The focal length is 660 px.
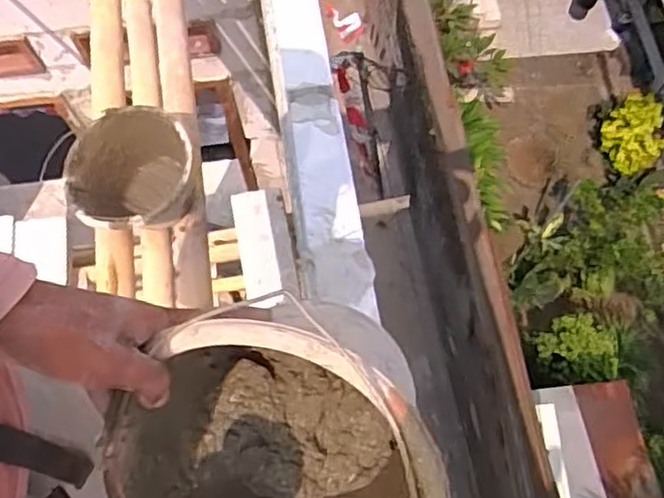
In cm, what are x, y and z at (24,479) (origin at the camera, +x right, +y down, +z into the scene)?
(-22.7, 17.0, 48.3)

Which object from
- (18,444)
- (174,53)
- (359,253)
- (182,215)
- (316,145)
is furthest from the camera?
(174,53)

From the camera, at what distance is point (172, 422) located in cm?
50.0

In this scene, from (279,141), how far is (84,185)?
5.317ft

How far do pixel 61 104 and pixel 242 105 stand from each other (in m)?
0.671

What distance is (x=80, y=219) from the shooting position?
1203mm

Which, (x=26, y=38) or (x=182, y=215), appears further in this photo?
(x=26, y=38)

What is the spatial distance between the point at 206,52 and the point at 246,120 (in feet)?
1.467

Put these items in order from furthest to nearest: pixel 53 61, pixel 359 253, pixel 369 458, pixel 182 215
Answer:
pixel 53 61, pixel 182 215, pixel 359 253, pixel 369 458

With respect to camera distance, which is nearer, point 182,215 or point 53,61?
point 182,215

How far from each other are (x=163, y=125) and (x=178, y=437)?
86.5 centimetres

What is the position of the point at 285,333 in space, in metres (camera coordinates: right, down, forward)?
(-0.028, 0.051, 0.398)

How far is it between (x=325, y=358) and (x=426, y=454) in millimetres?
84

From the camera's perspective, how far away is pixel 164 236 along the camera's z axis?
1.320 m

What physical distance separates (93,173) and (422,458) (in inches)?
45.34

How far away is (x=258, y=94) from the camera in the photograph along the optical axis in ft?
8.348

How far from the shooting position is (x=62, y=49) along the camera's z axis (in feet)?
7.174

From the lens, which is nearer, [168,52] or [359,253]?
[359,253]

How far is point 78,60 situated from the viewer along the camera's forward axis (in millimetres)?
2238

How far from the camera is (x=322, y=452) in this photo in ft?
1.833

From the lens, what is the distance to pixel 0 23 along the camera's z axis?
2.064 metres

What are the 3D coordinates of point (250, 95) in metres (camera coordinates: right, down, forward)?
(-0.314, -0.594, 2.540)

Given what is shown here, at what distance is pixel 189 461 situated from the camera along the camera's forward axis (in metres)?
0.521
